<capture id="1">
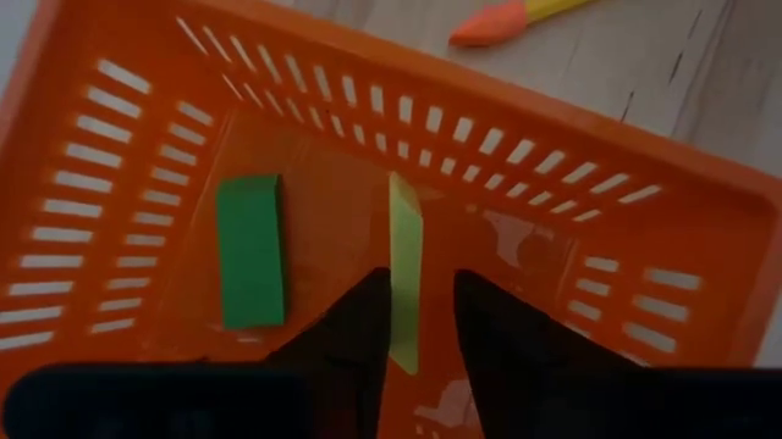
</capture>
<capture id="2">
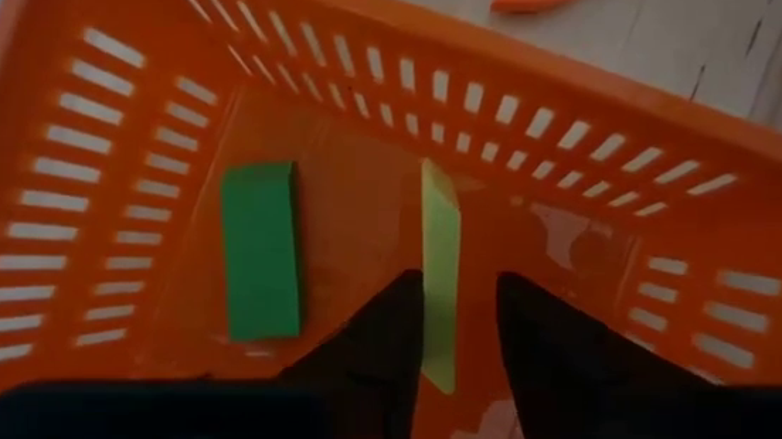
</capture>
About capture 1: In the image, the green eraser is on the left.
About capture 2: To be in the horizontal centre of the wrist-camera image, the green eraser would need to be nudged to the right.
